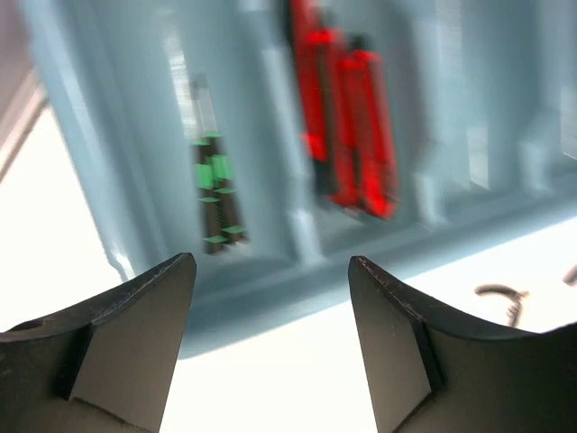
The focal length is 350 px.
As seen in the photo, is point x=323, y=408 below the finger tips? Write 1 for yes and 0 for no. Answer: 1.
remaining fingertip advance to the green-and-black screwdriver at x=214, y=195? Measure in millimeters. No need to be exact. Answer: It's 127 millimetres.
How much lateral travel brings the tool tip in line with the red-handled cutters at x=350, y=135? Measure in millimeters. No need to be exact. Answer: 59 millimetres to the right, roughly.
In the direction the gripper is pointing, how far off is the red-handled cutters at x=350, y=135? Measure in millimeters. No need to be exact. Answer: Estimated 163 millimetres.
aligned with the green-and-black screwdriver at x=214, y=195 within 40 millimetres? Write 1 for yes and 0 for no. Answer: 0
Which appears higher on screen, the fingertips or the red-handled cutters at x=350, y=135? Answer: In the image, the red-handled cutters at x=350, y=135 appears higher than the fingertips.
